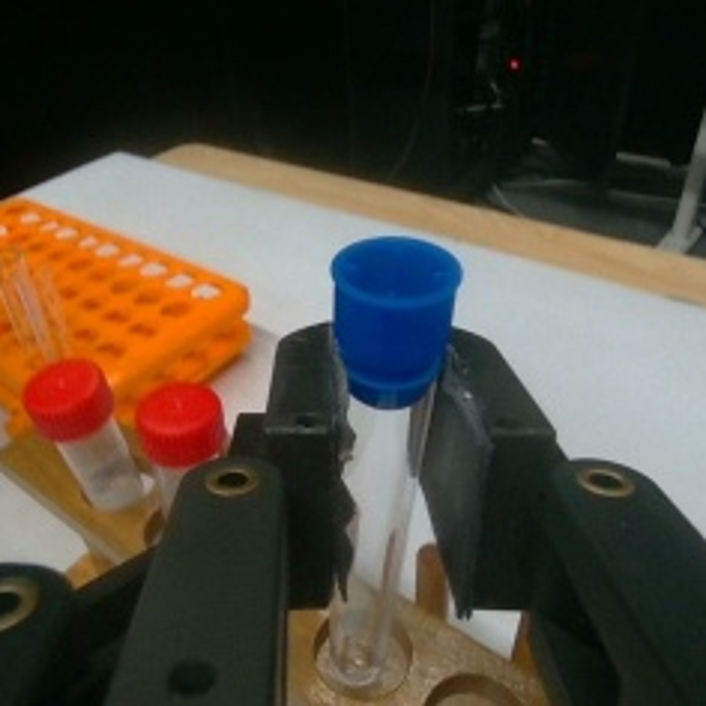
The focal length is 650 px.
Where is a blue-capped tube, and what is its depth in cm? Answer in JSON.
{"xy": [399, 276], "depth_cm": 7.3}
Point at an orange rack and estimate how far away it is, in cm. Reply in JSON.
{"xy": [151, 309], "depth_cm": 34.7}
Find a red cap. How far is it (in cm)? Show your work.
Pixel: (177, 411)
Endpoints: (180, 384), (180, 465)
Size in the image = 465 - 384 = 81 px
Actual size ≈ 2.0 cm
Distance from the camera = focal length · actual size / size in the image = 650 · 2.0 / 81 = 16.0 cm
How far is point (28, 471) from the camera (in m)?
0.204
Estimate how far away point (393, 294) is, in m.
0.073
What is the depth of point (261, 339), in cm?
39.7
